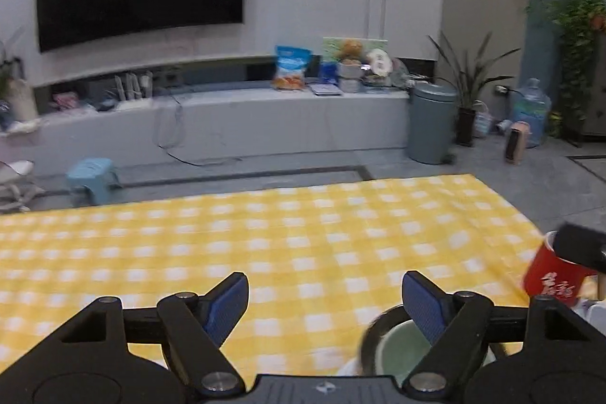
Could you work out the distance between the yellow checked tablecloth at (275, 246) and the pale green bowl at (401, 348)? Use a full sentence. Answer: Going straight from the yellow checked tablecloth to the pale green bowl covers 12.8 in.
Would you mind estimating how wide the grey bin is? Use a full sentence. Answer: Edge to edge, the grey bin spans 9.9 in.
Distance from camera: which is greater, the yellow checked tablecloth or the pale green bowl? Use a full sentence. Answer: Of the yellow checked tablecloth and the pale green bowl, the one sitting further away is the yellow checked tablecloth.
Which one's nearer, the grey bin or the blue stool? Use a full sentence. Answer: Looking at the grey bin and the blue stool, what sits nearer the lens is the blue stool.
